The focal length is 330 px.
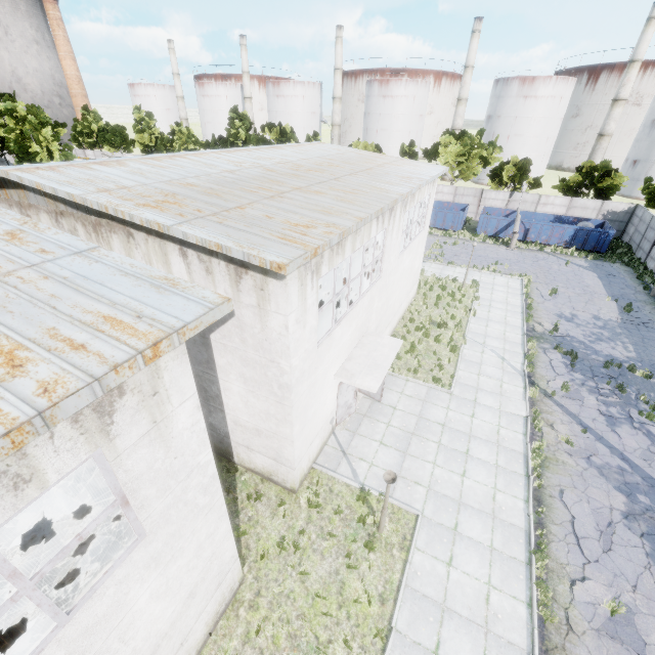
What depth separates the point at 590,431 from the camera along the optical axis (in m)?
13.1

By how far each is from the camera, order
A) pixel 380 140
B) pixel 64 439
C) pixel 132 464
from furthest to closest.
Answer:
pixel 380 140 > pixel 132 464 > pixel 64 439

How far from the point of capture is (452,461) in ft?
38.7

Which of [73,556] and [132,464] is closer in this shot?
[132,464]

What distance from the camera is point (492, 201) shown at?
3938cm

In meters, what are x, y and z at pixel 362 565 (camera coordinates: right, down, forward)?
(0.97, 6.51, 8.96)

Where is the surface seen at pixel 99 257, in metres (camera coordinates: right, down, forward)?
(-3.54, -1.09, 5.09)

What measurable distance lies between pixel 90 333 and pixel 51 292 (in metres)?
1.16

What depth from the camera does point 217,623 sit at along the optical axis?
7824 mm

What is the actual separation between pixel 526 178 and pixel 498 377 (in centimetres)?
3678

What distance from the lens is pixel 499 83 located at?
191 ft

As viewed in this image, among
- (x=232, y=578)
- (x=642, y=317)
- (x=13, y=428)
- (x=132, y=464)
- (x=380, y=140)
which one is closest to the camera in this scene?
(x=13, y=428)

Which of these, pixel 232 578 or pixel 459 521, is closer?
pixel 232 578

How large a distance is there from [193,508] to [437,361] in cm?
1360

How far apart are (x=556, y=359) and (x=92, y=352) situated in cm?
1989

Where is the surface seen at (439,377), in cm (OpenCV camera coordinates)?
(537, 238, 1569)

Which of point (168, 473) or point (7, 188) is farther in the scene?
point (7, 188)

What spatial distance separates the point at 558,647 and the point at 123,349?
1128cm

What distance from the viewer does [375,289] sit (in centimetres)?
1284

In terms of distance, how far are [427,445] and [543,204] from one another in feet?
123

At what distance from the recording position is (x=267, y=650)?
7480 mm

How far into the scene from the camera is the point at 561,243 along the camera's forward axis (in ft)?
107

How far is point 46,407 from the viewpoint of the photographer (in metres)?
2.80
